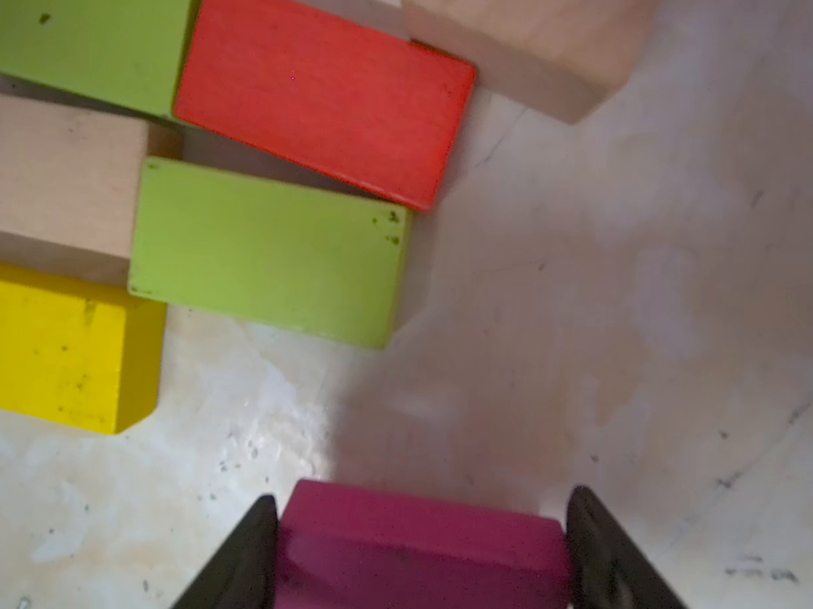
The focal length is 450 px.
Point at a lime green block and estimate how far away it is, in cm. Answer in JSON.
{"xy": [275, 253], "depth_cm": 10.0}
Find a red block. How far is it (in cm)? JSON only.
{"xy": [297, 82], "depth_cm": 9.5}
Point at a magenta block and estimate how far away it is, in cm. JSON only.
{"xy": [429, 583], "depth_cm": 8.7}
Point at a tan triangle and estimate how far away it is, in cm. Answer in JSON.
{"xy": [544, 8], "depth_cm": 7.6}
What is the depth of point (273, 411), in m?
0.118
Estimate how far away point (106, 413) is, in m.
0.107
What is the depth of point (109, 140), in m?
0.101
